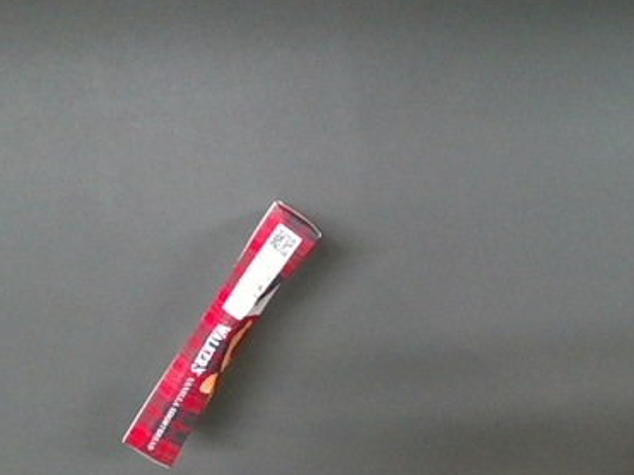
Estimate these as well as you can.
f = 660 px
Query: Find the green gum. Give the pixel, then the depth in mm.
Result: I don't see the green gum anywhere in the frame.
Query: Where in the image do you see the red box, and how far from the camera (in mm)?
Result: column 223, row 335, 485 mm
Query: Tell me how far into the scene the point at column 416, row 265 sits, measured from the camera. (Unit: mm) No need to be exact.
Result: Around 557 mm.
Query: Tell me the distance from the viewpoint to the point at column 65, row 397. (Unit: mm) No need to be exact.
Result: Around 554 mm.
